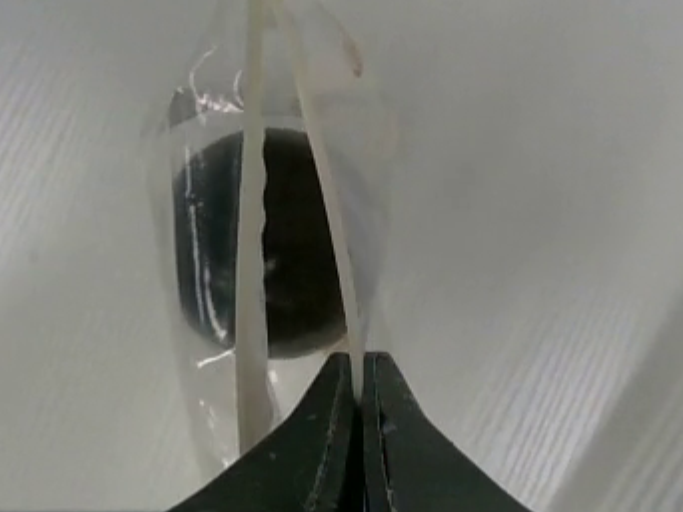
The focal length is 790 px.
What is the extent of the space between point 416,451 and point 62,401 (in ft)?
0.87

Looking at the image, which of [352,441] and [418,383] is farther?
[418,383]

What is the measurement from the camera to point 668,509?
32.0 centimetres

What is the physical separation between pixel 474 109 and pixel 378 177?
48 millimetres

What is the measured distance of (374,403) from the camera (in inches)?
4.48

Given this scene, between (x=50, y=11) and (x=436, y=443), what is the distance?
0.29 meters

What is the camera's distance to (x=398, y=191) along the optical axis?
1.051ft

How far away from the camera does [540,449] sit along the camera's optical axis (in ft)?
1.05

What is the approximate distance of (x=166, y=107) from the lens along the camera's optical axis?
32.3 centimetres

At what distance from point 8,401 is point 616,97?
0.28 meters

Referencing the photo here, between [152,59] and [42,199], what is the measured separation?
2.87 inches

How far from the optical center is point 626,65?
316mm

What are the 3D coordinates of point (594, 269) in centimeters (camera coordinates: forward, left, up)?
(31.8, -10.4, -0.5)

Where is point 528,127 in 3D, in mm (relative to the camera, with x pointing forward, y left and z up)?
(318, -77, 53)

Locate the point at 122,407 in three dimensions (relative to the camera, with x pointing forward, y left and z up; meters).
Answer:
(0.327, 0.090, -0.062)

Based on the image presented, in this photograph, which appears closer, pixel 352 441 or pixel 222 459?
pixel 352 441

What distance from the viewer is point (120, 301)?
326 millimetres

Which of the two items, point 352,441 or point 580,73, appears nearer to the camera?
point 352,441

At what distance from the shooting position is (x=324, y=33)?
1.050 feet

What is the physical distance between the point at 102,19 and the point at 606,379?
10.01 inches

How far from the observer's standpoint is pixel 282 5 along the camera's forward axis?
0.32 metres
